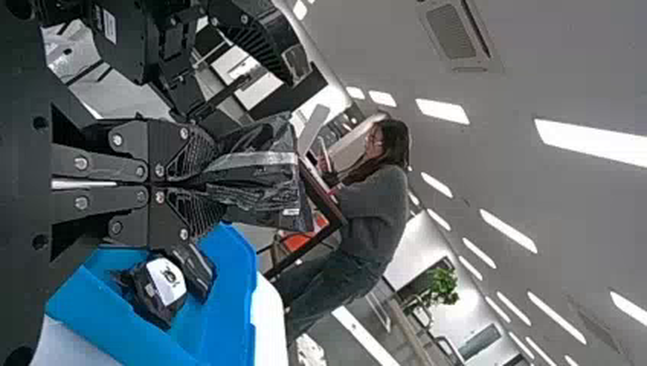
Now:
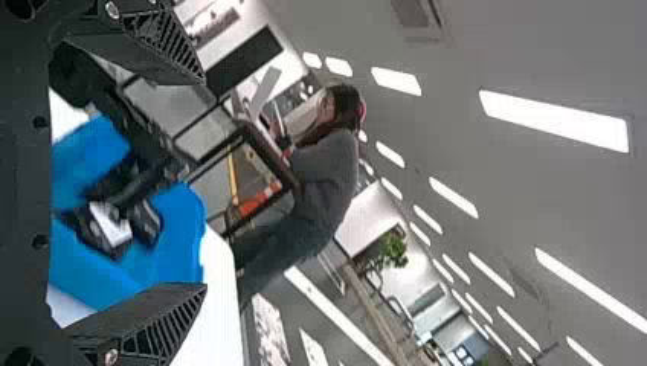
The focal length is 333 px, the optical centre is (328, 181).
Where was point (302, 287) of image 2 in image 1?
[347, 324]
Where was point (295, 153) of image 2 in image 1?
[343, 190]
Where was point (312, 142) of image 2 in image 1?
[360, 179]
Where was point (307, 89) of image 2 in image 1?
[350, 120]
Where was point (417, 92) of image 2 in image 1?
[465, 121]
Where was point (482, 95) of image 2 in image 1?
[538, 124]
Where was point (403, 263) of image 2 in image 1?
[453, 299]
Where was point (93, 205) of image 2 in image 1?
[150, 263]
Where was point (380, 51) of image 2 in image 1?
[425, 82]
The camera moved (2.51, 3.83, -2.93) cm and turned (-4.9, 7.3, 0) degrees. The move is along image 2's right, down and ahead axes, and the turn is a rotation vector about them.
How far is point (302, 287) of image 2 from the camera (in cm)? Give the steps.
Match in image 1: (347, 324)
Lens distortion: small
Without the rotation = (347, 324) rotated by (4.9, -7.3, 0) degrees = (305, 291)
Shift in y = 291 - 287 = 4 px, too small to triangulate
Depth ≈ 427.7 cm
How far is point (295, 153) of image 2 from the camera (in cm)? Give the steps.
Match in image 1: (343, 190)
Lens distortion: small
Without the rotation = (343, 190) rotated by (4.9, -7.3, 0) degrees = (300, 161)
Shift in y = 161 - 153 = 8 px, too small to triangulate
Depth ≈ 153.7 cm
